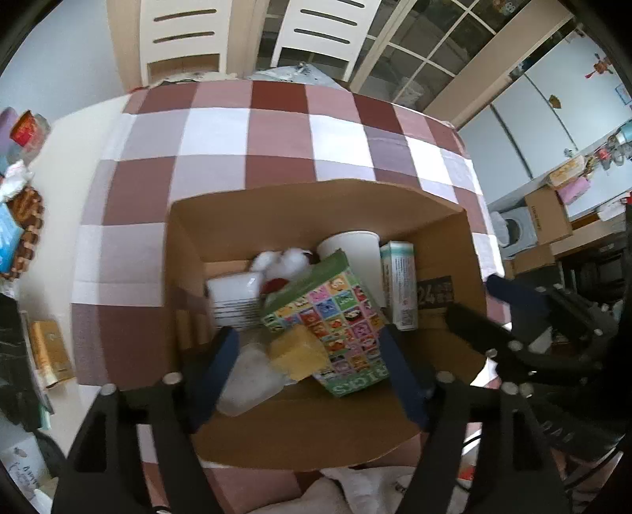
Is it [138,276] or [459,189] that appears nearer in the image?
[138,276]

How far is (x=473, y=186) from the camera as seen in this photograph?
0.429m

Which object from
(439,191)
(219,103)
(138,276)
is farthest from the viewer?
(439,191)

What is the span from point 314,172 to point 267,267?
0.172 metres

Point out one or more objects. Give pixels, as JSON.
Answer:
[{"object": "yellow sponge", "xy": [300, 351]}, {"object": "open cardboard box", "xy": [316, 201]}, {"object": "wicker basket", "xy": [23, 225]}, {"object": "small yellow carton", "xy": [51, 351]}, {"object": "colourful picture carton", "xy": [331, 312]}]

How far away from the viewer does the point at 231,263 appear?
0.783ft

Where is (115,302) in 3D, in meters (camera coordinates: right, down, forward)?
(-0.227, 0.042, 0.210)

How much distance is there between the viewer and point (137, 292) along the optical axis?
22.4cm

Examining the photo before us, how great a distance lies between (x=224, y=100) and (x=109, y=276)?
30.8cm

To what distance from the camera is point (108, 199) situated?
224 millimetres

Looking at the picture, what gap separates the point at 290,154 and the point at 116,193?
0.250m

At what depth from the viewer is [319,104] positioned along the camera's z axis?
35.4 cm

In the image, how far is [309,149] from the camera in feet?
1.087

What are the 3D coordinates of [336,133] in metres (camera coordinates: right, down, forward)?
(0.039, -0.216, 0.351)

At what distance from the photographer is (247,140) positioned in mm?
305

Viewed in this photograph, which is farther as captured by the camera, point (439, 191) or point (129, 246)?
point (439, 191)

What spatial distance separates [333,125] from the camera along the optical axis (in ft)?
1.156

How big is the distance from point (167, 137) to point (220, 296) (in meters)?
0.251
